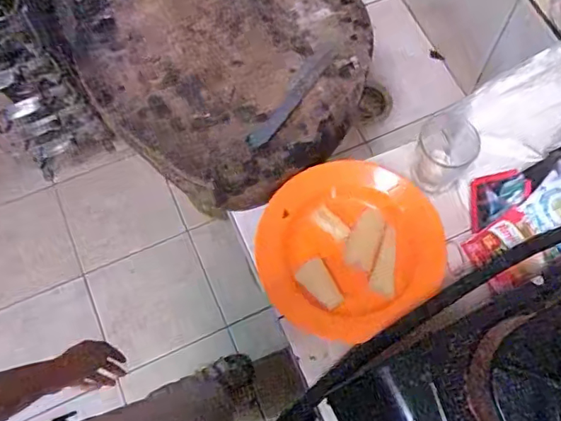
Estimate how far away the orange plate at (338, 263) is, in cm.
59.5
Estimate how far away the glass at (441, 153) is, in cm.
61.0
